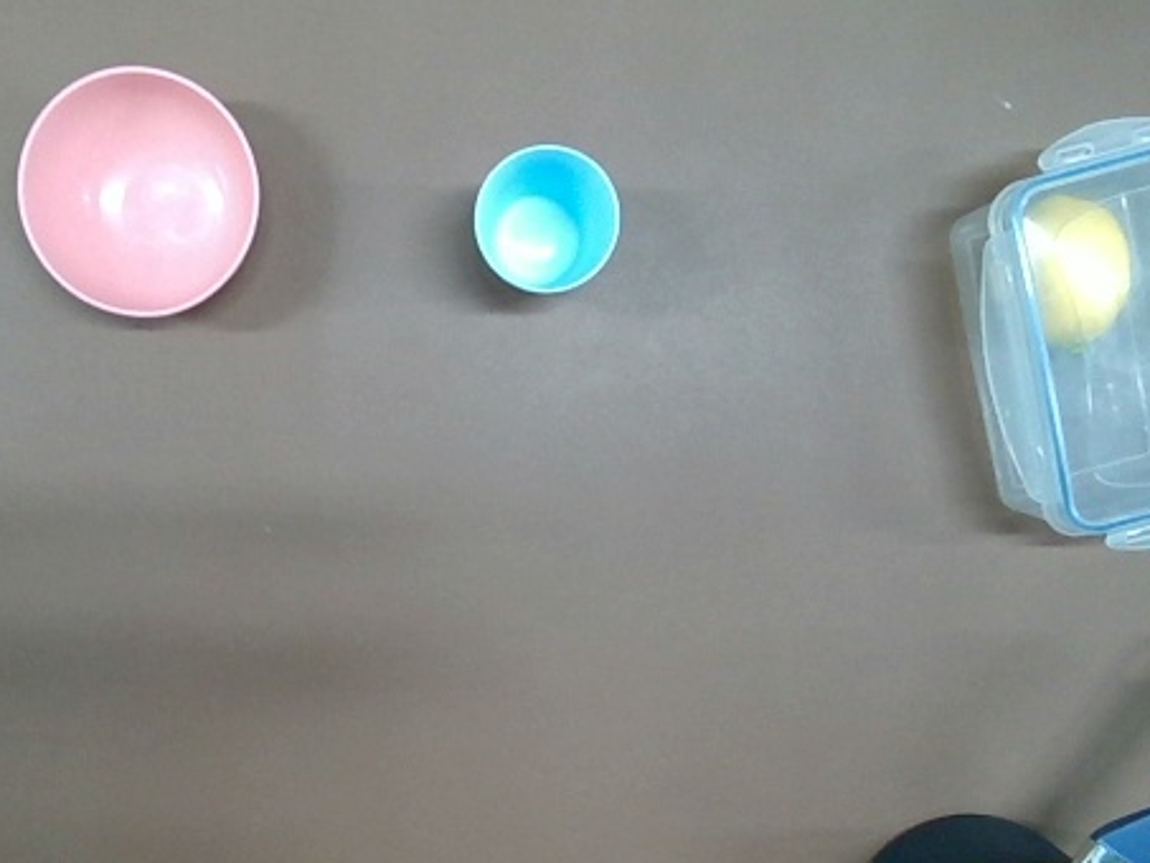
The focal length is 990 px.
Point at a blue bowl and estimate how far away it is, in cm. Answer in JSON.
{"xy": [549, 206], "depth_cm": 58.7}
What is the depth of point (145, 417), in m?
0.61
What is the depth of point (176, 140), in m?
0.57
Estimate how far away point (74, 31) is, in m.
0.58
